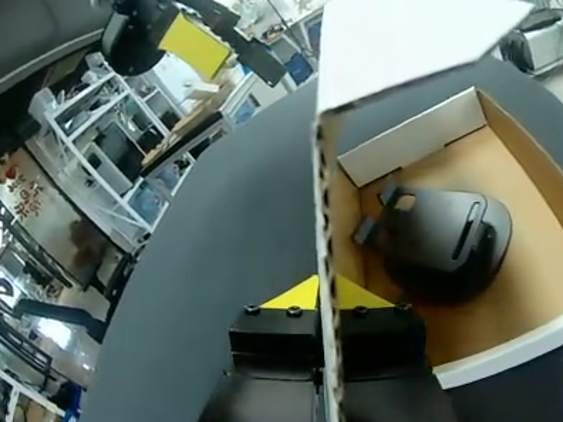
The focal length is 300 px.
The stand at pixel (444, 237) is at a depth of 15.5 cm.
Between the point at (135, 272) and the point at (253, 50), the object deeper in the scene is the point at (135, 272).
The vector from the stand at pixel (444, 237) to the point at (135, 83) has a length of 396.3 cm.
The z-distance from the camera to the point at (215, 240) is 41.6 cm.
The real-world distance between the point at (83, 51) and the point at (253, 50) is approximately 454.0 cm.
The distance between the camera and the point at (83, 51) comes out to 312.1 cm.
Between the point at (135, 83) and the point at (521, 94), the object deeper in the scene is the point at (135, 83).
